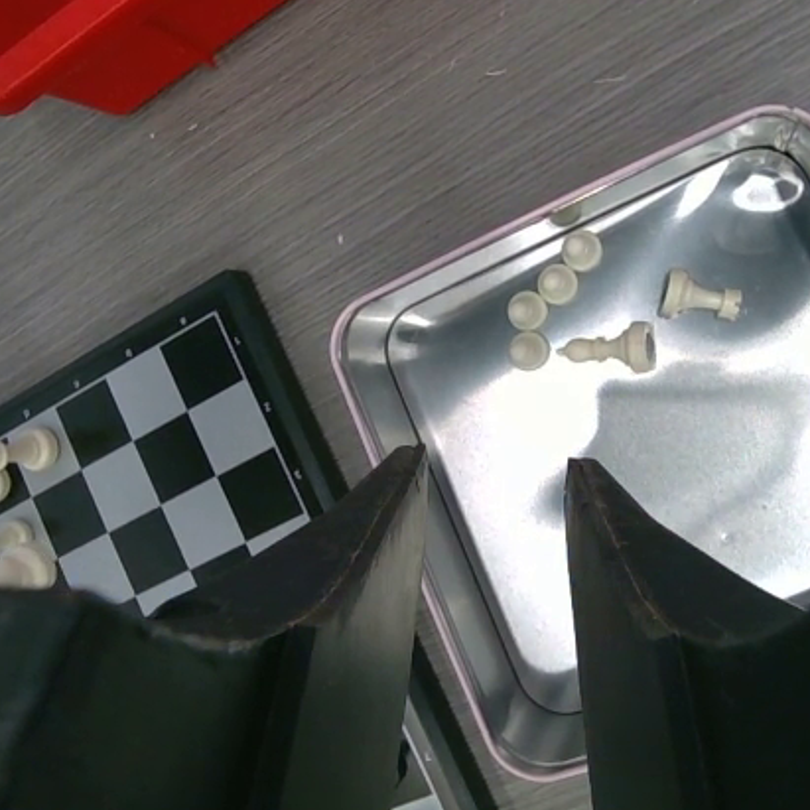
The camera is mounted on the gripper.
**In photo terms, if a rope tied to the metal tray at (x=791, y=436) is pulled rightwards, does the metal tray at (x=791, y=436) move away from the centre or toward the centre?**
Away from the centre

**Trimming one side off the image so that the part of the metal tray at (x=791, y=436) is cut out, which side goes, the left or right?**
Right

